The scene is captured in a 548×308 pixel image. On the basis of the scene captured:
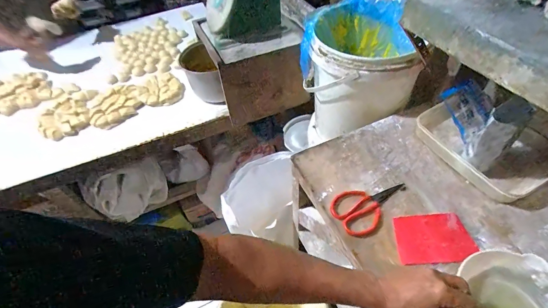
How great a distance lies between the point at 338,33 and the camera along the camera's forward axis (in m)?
0.92

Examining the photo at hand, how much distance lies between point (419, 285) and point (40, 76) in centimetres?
157.1

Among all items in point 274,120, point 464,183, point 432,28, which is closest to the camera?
point 432,28

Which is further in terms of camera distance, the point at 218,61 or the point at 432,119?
the point at 218,61

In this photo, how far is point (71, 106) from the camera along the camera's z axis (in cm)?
114.9

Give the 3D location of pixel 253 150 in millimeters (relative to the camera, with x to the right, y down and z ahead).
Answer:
(-100, -16, 1421)

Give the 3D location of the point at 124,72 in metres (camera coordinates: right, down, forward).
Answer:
(-0.690, -0.376, 1.353)

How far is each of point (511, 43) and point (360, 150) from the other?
373 mm

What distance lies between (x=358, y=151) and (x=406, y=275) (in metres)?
0.36

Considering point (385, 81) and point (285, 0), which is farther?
point (285, 0)

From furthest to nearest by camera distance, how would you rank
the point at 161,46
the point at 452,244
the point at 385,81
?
the point at 161,46 > the point at 385,81 > the point at 452,244

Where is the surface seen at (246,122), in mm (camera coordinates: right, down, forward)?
(-107, -123, 1135)

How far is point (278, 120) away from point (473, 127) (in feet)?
2.32

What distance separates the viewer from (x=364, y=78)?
71.5 cm

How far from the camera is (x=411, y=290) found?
403 mm

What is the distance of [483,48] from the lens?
44.6 centimetres

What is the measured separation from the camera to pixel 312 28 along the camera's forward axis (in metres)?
0.80

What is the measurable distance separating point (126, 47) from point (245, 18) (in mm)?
853

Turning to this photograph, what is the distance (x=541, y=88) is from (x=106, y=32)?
5.972 feet

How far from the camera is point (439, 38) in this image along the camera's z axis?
0.51 metres

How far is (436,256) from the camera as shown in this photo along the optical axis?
22.06 inches

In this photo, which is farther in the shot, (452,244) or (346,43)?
(346,43)

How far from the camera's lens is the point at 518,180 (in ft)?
2.14
